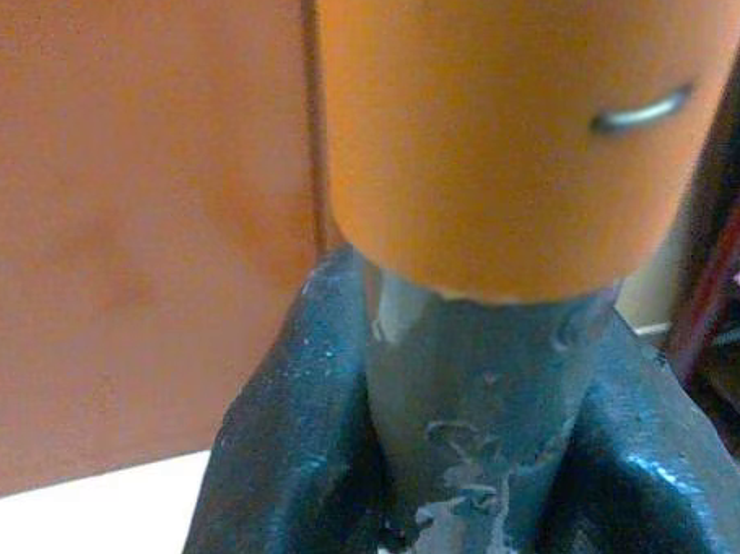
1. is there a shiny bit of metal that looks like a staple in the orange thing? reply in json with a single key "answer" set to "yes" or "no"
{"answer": "yes"}
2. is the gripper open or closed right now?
it looks closed around the grey shaft, with a dark finger on either side.
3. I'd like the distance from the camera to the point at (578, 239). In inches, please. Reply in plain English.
Estimated at 2 in.
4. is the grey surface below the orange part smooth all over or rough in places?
it's rough in places, with wrinkled or peeling-looking patches lower down.
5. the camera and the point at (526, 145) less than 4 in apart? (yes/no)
yes
